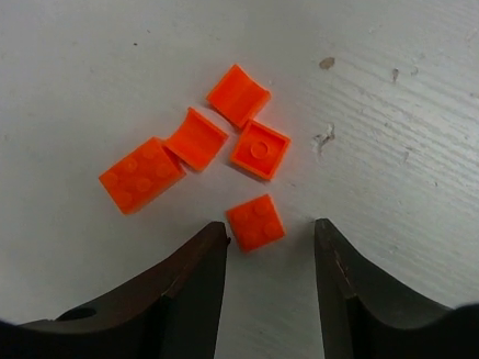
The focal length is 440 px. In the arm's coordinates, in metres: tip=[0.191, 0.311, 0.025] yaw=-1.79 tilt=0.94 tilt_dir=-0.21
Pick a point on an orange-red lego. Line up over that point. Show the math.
Orange-red lego: at (149, 169)
Where the gripper would land: (269, 229)
Error right in the image: about -0.039 m
Error up in the image: about 0.020 m
Image right, in the arm's axes = (cos(yaw), sin(yaw)) = (cos(-1.79), sin(-1.79)) = (-0.217, -0.976)
Image up, in the arm's axes = (-sin(yaw), cos(yaw)) = (0.976, -0.217)
Move = error right * image right + error up * image up = -0.039 * (-0.217, -0.976) + 0.020 * (0.976, -0.217) = (0.028, 0.034) m
Target = tip + move = (0.191, 0.311) + (0.028, 0.034) = (0.219, 0.345) m
Distance to move = sqrt(0.028^2 + 0.034^2) = 0.044 m
Lined up to begin with (within 0.02 m)? 0.044 >= 0.02, so no
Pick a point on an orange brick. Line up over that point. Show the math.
Orange brick: at (237, 98)
Where the gripper would land: (269, 229)
Error right in the image: about -0.010 m
Error up in the image: about 0.044 m
Image right, in the arm's axes = (cos(yaw), sin(yaw)) = (cos(-1.79), sin(-1.79)) = (-0.217, -0.976)
Image up, in the arm's axes = (-sin(yaw), cos(yaw)) = (0.976, -0.217)
Move = error right * image right + error up * image up = -0.010 * (-0.217, -0.976) + 0.044 * (0.976, -0.217) = (0.045, 0.000) m
Target = tip + move = (0.191, 0.311) + (0.045, 0.000) = (0.236, 0.311) m
Distance to move = sqrt(0.045^2 + 0.000^2) = 0.045 m
Lined up to begin with (within 0.02 m)? 0.045 >= 0.02, so no
